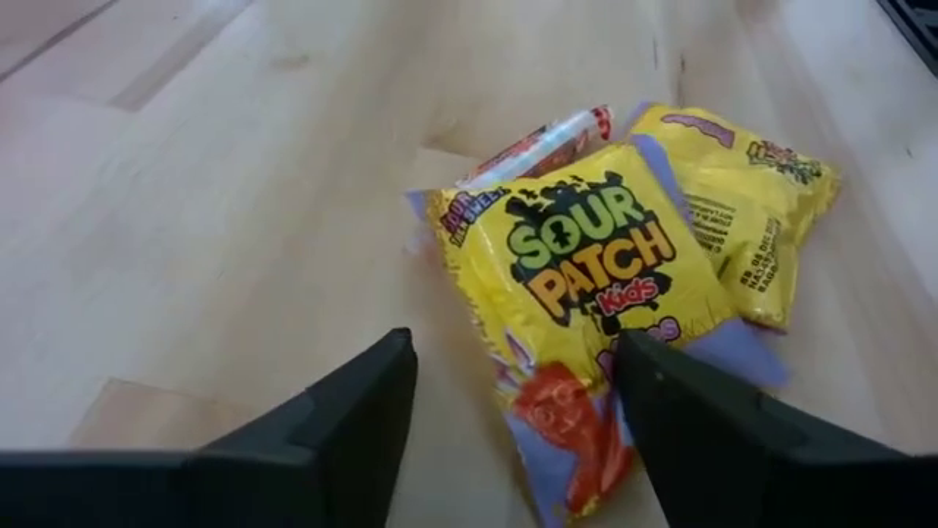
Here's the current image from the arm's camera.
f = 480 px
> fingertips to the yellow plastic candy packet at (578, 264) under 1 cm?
nope
